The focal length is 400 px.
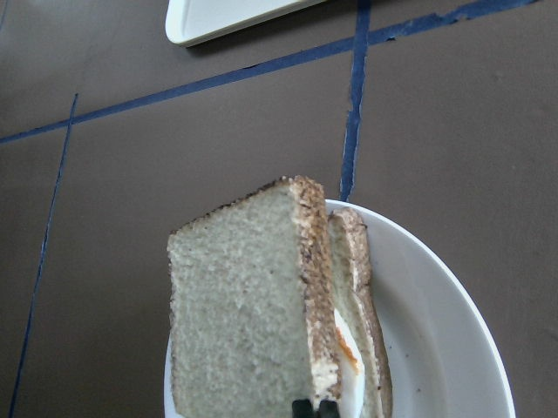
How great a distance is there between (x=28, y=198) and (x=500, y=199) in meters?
0.573

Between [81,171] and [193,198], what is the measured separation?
8.28 inches

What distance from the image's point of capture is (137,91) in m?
0.429

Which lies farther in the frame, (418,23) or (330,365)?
(418,23)

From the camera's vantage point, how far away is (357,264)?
0.619 ft

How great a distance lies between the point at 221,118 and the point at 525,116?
0.221 meters

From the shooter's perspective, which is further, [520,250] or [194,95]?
[194,95]

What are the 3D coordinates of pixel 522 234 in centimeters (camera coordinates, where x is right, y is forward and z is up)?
(11.3, 18.8, -1.3)

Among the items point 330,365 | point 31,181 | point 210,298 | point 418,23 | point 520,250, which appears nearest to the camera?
point 330,365

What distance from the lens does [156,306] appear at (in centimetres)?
34.1

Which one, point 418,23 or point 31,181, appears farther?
point 31,181

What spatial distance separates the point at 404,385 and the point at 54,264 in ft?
1.387

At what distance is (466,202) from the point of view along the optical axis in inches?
8.11

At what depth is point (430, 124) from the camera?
226 millimetres

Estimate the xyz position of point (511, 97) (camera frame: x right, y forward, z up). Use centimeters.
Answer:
(11.7, 20.3, 5.5)

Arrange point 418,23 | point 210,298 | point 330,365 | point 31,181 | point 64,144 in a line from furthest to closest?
1. point 31,181
2. point 64,144
3. point 418,23
4. point 210,298
5. point 330,365

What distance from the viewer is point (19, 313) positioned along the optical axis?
49.3 cm

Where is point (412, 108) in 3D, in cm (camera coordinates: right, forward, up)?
(7.7, 23.4, 5.8)

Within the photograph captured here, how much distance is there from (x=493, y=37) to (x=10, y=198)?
639mm

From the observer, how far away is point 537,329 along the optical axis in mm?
176

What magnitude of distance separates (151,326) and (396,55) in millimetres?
280

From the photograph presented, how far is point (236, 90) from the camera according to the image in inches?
13.07

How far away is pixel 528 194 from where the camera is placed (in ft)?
0.622
